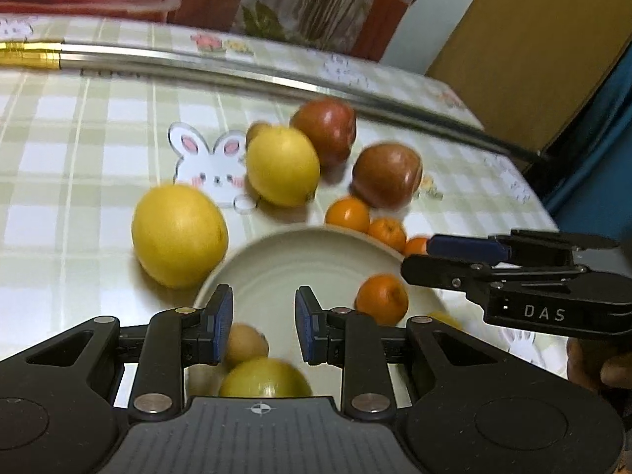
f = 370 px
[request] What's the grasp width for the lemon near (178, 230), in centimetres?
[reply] 5.4 centimetres
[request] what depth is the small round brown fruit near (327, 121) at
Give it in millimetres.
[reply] 298 millimetres
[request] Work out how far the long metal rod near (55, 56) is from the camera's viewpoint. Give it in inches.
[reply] 11.3 inches
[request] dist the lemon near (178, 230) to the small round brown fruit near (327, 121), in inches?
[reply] 6.7 inches
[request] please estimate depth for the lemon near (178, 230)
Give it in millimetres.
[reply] 182 millimetres
